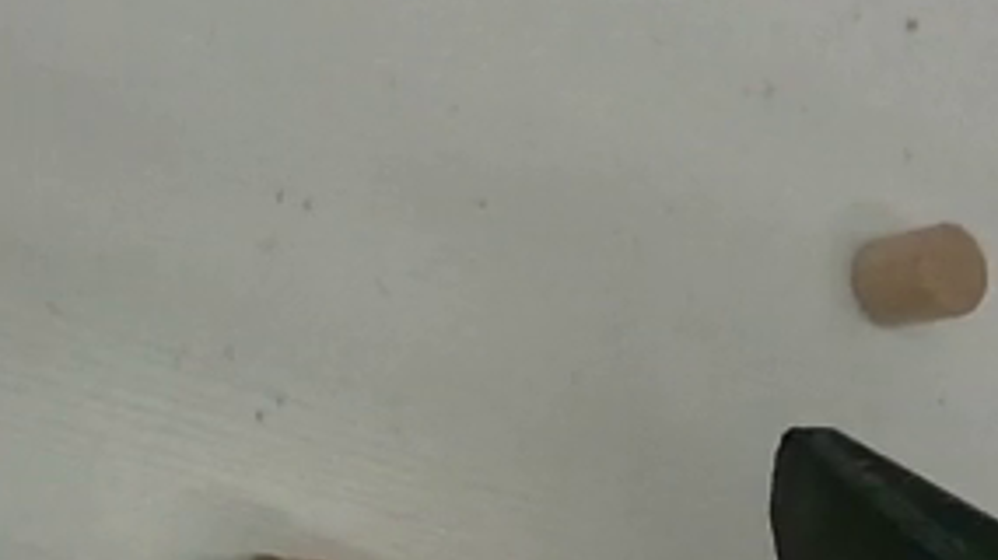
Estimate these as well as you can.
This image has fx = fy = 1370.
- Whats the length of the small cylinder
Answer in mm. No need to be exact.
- 40 mm
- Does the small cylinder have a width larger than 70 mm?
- no
